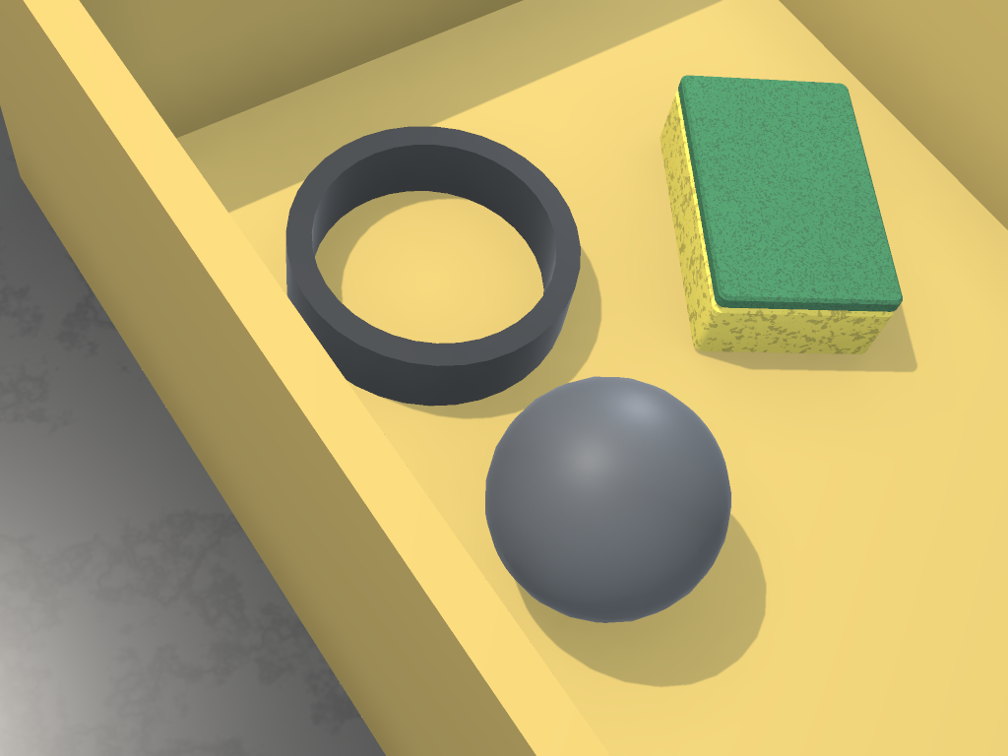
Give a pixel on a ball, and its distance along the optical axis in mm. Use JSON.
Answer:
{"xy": [607, 499], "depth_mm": 320}

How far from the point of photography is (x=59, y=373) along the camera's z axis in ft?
1.277

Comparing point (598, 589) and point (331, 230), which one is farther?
point (331, 230)

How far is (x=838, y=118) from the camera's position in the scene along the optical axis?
0.439 meters

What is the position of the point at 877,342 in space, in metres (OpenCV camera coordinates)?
(0.125, -0.012, 0.435)

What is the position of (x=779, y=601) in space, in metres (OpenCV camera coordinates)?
(0.081, 0.066, 0.381)

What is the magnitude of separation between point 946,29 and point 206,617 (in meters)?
0.316

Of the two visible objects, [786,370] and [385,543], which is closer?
[385,543]

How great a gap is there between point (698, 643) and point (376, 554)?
5.62 inches

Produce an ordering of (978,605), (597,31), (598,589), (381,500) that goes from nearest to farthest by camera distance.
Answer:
(381,500) → (598,589) → (978,605) → (597,31)

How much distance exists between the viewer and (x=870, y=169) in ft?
1.555

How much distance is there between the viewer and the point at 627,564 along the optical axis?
1.060ft

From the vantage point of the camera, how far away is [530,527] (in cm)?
32.8

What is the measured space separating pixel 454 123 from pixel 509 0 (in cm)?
6.4

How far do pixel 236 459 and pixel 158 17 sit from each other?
0.474 feet

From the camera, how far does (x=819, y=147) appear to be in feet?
1.415

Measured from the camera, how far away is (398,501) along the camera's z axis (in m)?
0.252

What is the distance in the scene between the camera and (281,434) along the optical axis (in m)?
0.283
